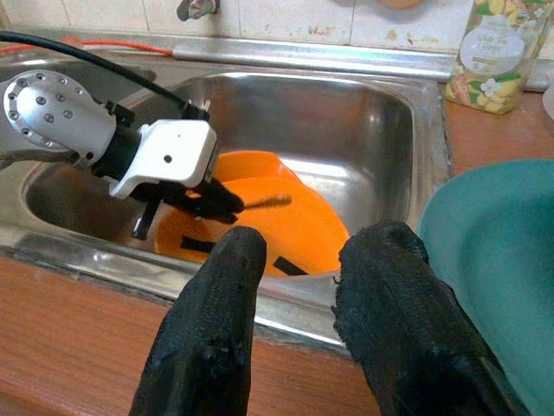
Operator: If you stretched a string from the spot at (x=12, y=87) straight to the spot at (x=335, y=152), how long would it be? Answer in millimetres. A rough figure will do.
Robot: 393 millimeters
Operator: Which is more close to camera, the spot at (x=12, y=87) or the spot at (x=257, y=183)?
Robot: the spot at (x=12, y=87)
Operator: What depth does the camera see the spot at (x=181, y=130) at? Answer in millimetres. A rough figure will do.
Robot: 248 millimeters
